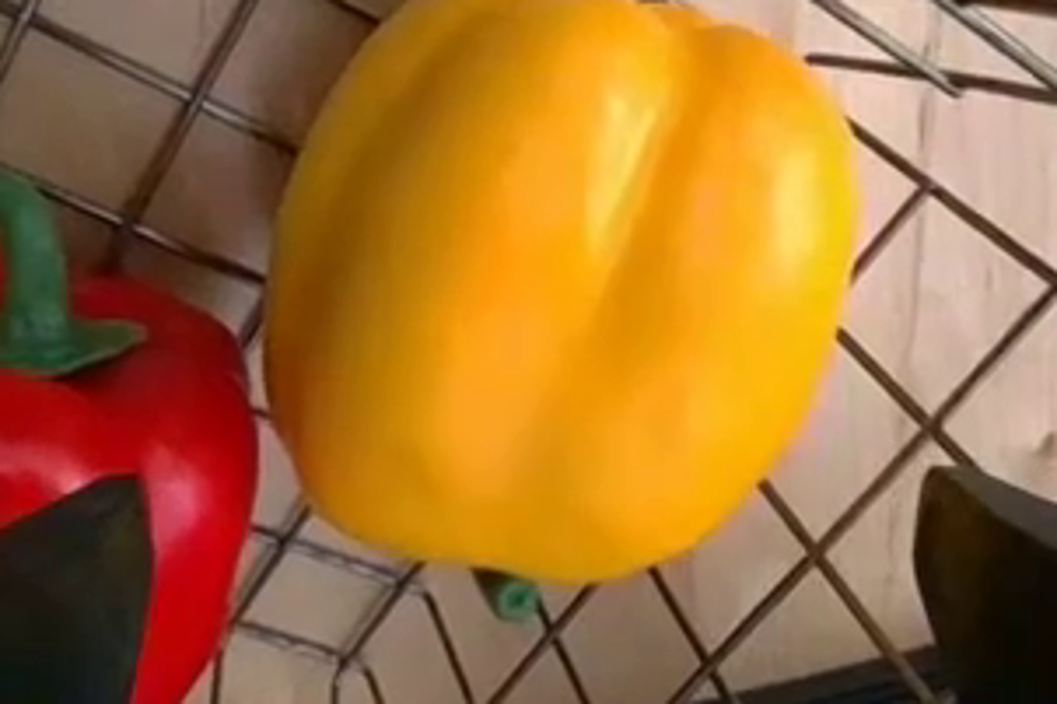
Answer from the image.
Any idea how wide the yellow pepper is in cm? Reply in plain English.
Around 7.5 cm, I'd say.
